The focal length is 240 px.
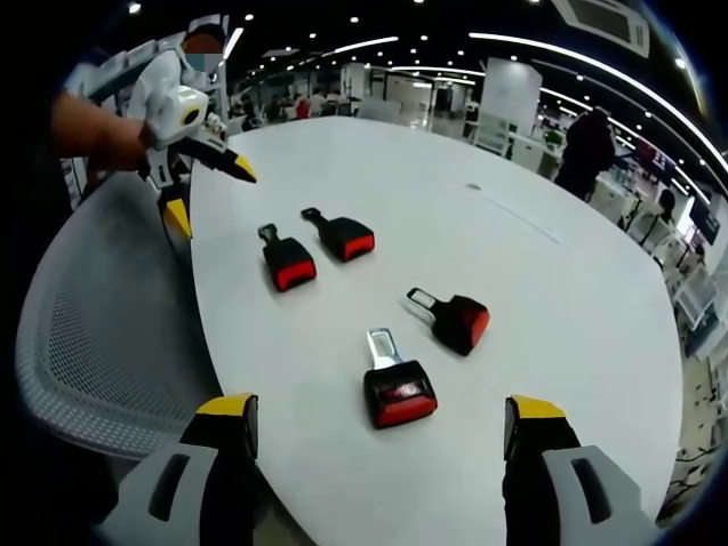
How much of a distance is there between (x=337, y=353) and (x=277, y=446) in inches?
4.04

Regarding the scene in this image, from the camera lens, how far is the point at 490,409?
0.17 meters

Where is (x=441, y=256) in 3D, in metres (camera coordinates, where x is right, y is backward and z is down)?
(0.108, -0.325, -0.023)

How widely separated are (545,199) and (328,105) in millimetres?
5003

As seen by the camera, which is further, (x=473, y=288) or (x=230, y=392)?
(x=473, y=288)

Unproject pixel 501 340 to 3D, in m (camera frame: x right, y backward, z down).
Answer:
(0.147, -0.224, 0.072)

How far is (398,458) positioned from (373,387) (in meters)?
0.06

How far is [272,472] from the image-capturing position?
13.0 centimetres

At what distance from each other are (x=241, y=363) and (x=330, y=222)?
21.9 centimetres

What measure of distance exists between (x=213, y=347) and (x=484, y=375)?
0.896ft

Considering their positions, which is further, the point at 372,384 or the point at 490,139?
the point at 490,139

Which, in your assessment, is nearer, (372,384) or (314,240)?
(372,384)

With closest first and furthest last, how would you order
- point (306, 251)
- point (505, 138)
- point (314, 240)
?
point (306, 251)
point (314, 240)
point (505, 138)

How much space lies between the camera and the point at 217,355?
203 millimetres

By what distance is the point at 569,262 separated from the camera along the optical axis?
33.7 cm

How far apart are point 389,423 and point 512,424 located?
11.0 cm

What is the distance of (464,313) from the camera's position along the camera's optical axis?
0.713 ft

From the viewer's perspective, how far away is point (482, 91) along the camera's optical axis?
324.0cm

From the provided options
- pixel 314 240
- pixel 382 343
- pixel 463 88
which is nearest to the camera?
pixel 382 343

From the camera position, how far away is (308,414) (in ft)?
0.56

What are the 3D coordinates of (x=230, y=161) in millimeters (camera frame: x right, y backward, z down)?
(-193, -285, -161)

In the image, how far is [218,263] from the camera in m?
0.31

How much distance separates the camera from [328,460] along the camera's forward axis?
14.3cm
